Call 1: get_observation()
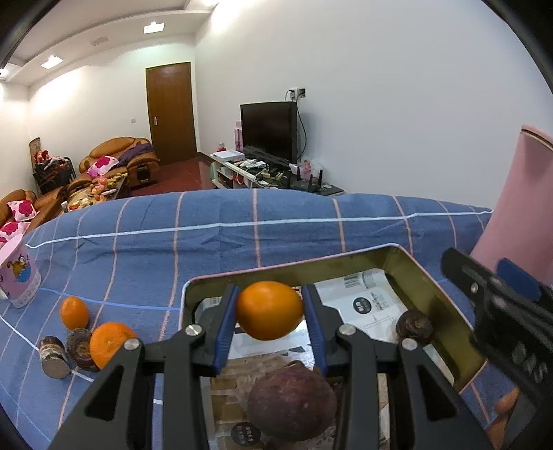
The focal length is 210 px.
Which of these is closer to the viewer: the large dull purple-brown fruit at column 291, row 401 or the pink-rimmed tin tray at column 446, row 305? the large dull purple-brown fruit
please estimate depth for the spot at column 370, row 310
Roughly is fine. 18 centimetres
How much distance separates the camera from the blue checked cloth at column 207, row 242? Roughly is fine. 21 centimetres
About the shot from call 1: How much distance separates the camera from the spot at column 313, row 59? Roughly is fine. 105 centimetres
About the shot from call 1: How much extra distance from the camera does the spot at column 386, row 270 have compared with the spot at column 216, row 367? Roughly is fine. 14 centimetres
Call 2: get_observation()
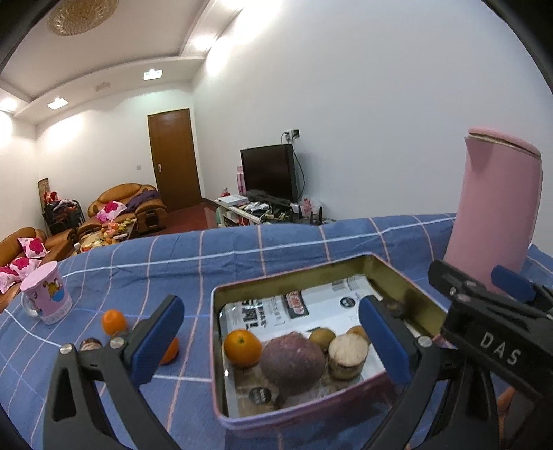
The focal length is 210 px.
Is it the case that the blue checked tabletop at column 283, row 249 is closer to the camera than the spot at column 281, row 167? yes
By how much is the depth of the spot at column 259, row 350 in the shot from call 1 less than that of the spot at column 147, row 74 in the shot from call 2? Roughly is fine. 235 centimetres
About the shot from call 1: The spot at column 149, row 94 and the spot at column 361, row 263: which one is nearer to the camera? the spot at column 361, row 263
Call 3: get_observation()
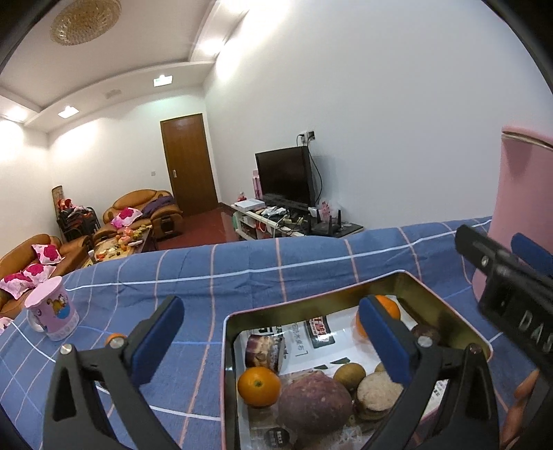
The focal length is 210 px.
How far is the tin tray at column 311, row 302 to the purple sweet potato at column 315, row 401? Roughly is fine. 11 centimetres
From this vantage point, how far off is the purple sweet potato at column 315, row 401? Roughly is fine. 10 centimetres
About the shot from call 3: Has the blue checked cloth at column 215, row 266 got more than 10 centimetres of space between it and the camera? yes
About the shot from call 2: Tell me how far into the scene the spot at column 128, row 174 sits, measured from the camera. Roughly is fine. 329 centimetres
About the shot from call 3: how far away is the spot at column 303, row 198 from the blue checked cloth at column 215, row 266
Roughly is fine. 138 centimetres
